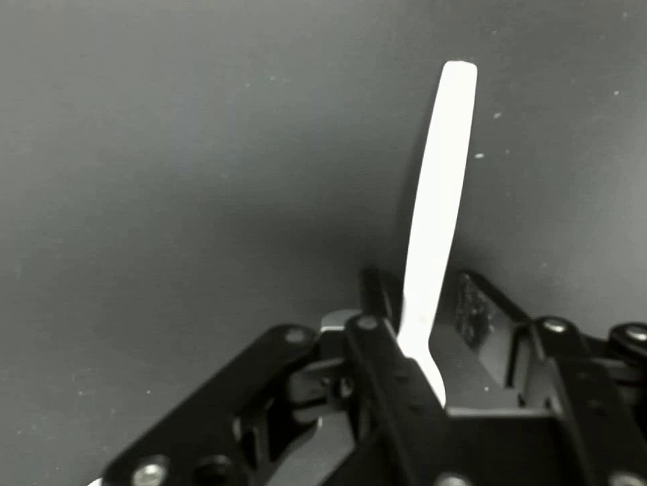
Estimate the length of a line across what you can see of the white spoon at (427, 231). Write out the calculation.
Physical span: about 1.4 cm
Edge pixels: (410, 229), (453, 234)
Apparent span = sqrt((453 - 410)^2 + (234 - 229)^2) = 43 px
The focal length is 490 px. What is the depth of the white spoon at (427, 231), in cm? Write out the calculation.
Distance from the camera = focal length * physical span / apparent span = 490 * 1.4 / 43 = 16.0 cm
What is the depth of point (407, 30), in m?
0.149
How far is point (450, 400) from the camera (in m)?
0.189
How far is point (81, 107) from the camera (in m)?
0.163
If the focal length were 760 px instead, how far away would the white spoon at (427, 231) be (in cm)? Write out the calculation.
Distance from the camera = focal length * physical span / apparent span = 760 * 1.4 / 43 = 24.7 cm
